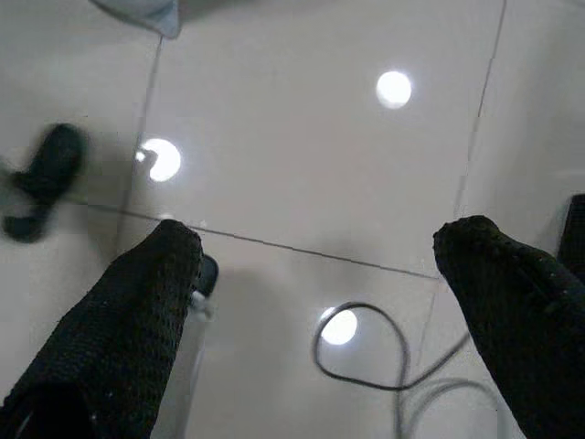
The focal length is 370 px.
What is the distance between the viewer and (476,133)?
0.683 metres

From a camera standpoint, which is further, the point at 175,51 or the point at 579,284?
the point at 175,51

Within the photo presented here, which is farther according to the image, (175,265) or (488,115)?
(488,115)

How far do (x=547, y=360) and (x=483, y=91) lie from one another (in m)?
0.738

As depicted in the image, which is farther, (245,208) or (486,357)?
(245,208)

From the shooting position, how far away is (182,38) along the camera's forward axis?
0.592 m

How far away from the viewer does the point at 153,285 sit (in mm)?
71

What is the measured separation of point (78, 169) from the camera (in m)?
0.568

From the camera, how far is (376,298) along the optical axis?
0.650 metres

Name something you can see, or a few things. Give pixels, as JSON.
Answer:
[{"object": "loose cable", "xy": [366, 352]}]

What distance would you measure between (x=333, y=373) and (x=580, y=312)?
2.118 feet

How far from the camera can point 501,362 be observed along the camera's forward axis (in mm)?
77

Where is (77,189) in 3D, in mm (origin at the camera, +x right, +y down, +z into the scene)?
(-340, -37, 586)

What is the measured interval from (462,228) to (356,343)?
0.607 metres

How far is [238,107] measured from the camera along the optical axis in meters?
0.607

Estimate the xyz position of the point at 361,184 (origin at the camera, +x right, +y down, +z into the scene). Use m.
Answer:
(0.123, -0.050, 0.644)

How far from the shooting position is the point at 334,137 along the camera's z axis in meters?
0.632

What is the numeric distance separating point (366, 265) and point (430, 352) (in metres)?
0.204
